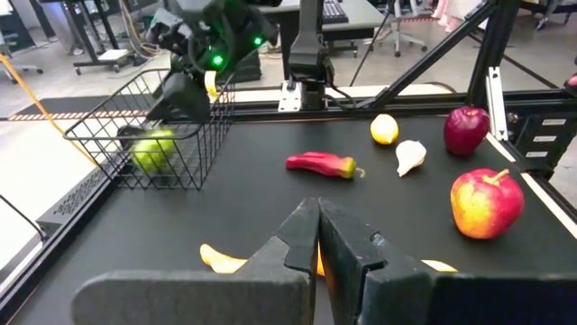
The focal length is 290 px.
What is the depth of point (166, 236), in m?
0.43
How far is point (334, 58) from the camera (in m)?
3.57
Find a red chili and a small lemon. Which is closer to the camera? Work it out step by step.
Red chili: pixel (323, 162), depth ≈ 49.8 cm
Small lemon: pixel (383, 125), depth ≈ 56.0 cm
Depths: 49.8 < 56.0
Closer: red chili
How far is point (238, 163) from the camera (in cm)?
56.1
